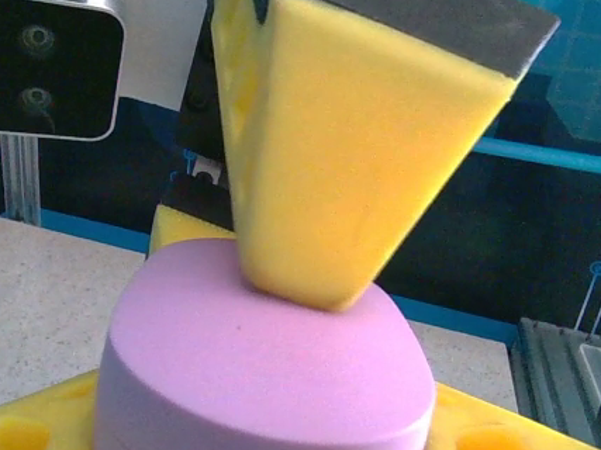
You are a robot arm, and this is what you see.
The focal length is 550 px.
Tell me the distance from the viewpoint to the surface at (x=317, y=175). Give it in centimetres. 6.8 cm
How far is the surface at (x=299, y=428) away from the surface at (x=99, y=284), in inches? 25.2 in
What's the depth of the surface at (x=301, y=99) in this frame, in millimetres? 66 mm
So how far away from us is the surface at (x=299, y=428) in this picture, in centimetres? 5.0 cm
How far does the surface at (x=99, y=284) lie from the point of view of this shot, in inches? 25.2 in
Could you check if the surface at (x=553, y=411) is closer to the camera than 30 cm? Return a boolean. False
